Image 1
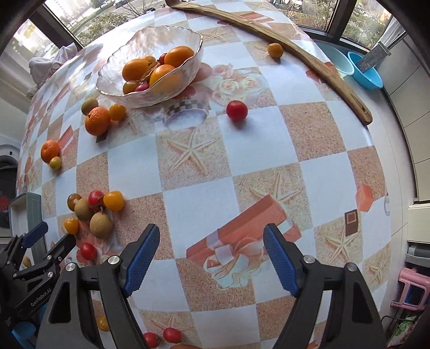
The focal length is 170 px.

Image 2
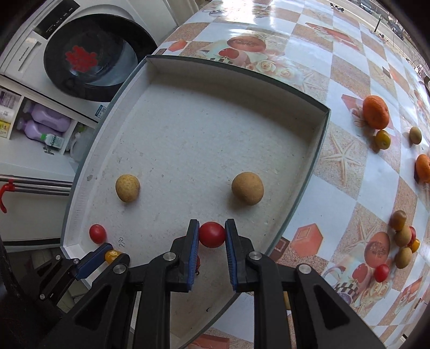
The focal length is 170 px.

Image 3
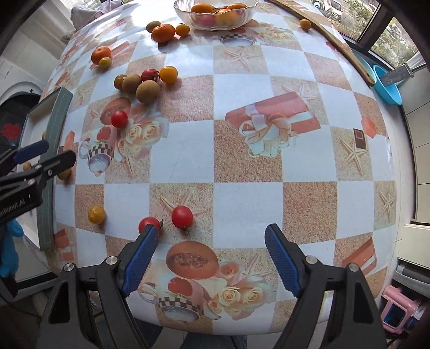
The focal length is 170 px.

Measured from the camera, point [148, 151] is 0.166 m away.
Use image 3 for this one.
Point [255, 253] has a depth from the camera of 0.144 m.
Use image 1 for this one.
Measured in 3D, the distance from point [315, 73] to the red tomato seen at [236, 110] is 0.138 m.
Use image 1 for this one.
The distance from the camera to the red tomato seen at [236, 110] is 0.139 m.
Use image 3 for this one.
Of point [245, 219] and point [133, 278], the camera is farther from point [245, 219].
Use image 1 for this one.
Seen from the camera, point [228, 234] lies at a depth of 0.140 m.
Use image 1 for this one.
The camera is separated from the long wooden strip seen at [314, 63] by 0.139 m.
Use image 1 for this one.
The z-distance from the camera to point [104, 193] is 0.161 m.
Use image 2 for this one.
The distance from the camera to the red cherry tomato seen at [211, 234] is 0.113 m.
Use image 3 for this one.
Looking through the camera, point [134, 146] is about 0.168 m away.
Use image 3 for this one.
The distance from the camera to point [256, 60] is 0.161 m.
